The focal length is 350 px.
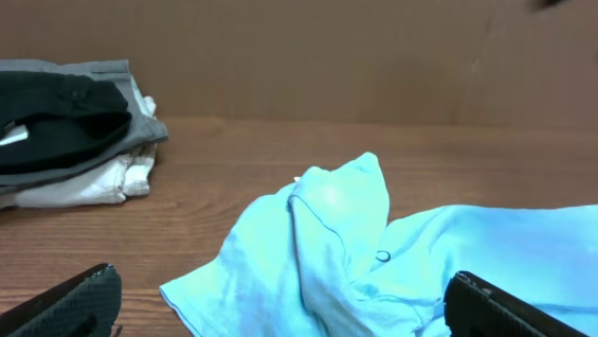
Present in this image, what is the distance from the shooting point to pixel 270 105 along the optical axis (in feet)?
1.957

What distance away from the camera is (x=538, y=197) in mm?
459

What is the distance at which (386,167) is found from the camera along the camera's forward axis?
0.494 meters

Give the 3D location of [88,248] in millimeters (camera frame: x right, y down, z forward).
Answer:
(-199, 75, 316)

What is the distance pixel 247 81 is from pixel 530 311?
1.781 feet

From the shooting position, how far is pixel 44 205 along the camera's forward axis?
347 mm

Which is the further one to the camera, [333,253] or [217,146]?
[217,146]

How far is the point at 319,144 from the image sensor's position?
1.771 feet

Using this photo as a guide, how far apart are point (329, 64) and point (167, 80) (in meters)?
0.268

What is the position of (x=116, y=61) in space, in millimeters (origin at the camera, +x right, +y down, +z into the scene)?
(-261, -152, 477)

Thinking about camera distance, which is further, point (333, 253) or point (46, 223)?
point (46, 223)

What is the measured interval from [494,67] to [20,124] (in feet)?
2.251

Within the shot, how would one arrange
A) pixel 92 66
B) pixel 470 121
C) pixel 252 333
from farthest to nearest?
pixel 470 121 > pixel 92 66 > pixel 252 333

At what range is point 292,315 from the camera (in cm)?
26.6

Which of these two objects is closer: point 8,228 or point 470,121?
point 8,228

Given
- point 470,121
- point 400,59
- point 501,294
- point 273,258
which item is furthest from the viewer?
point 470,121

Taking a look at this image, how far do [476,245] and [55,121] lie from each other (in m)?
0.458

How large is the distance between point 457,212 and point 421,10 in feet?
1.075

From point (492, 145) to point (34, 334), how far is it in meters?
0.649

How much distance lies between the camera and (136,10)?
1.610ft

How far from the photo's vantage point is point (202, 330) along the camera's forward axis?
0.847ft

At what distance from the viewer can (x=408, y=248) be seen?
0.337 metres

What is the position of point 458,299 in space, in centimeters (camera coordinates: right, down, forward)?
(4.2, 3.4, 9.2)
